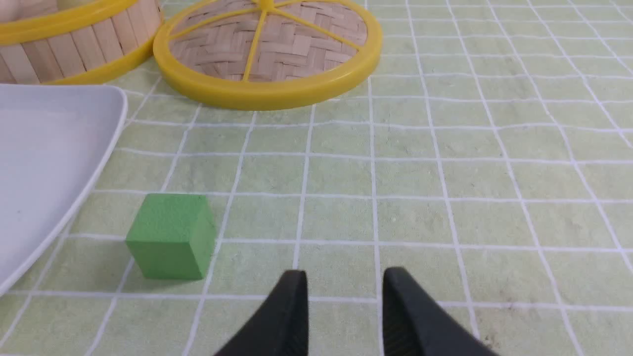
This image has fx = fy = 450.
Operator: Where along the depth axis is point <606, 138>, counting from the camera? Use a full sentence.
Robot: Measured from the camera, point <606, 138> is 34.7 centimeters away.
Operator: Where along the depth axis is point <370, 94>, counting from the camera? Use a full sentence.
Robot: Measured from the camera, point <370, 94> is 39.7 centimeters away.
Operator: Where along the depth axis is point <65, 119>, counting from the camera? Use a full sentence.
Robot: Measured from the camera, point <65, 119> is 35.6 centimeters away.
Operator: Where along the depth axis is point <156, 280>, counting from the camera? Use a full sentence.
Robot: Measured from the camera, point <156, 280> is 25.6 centimeters away.
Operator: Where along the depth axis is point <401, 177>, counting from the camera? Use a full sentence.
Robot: Measured from the camera, point <401, 177> is 31.8 centimeters away.
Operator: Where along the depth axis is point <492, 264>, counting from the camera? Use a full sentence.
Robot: Measured from the camera, point <492, 264> is 26.2 centimeters away.
